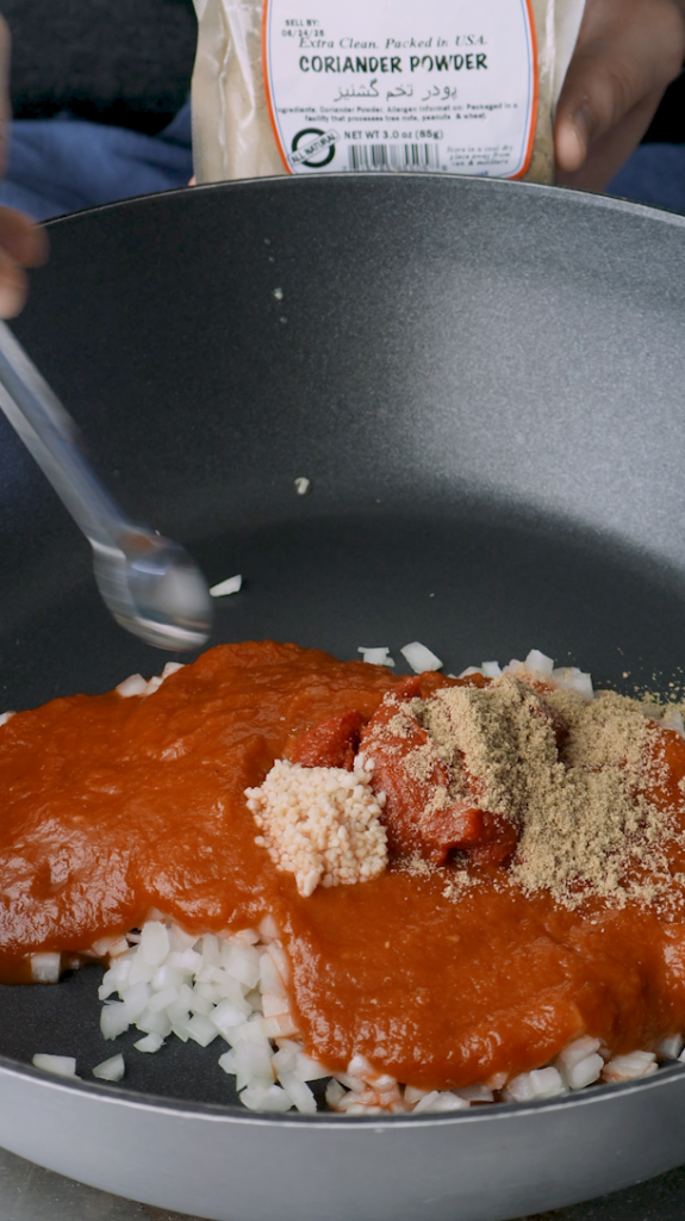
[INFO] the minced garlic pile @ (319, 824) distance from viewpoint: 471 millimeters
[INFO] the minced garlic pile @ (319, 824) measured width: 43 millimeters
[INFO] true length of the barcode on label @ (392, 156): 35 millimeters
